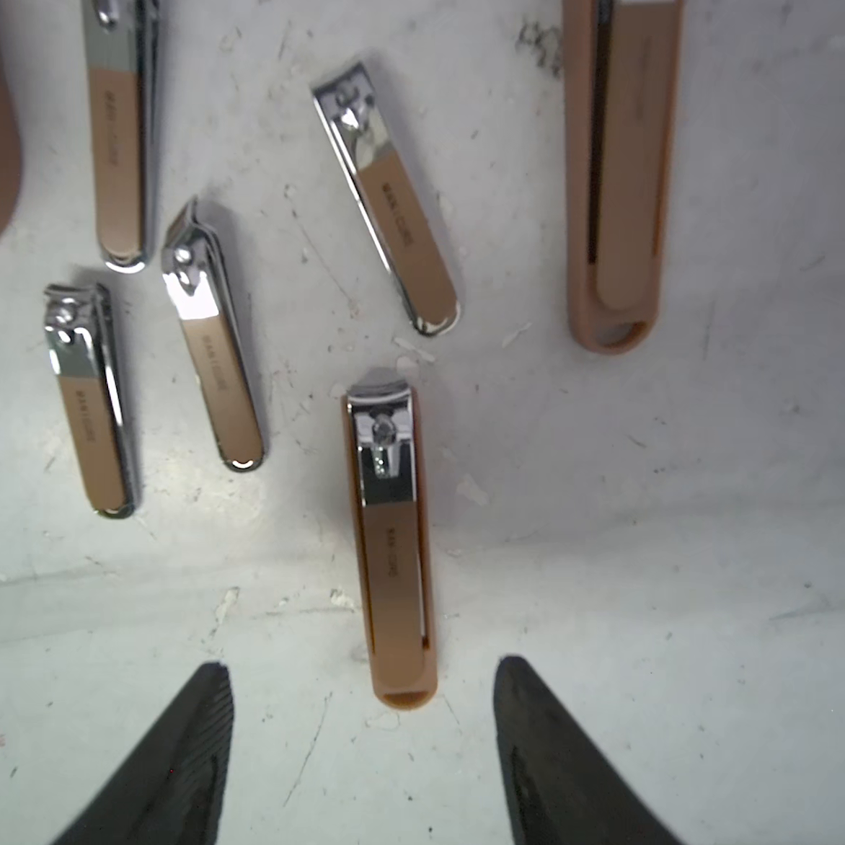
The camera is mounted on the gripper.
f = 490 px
The lateral move that lines the hand up with the brown case at 618,37 is 5.0 cm to the right.
The gap between the jaw tips and the bronze-handled clipper at 378,404 is about 5.6 cm.
Aiming the tool tip at the bronze-and-silver metal nail clipper at 344,94 without moving forward requires 0.4 cm to the left and 9.8 cm up.
From the viewpoint of this photo, the brown case at 618,37 is 9.4 cm away.
Looking down the gripper's axis, the fingertips are behind the bronze-and-silver metal nail clipper at 344,94 by 5.6 cm.
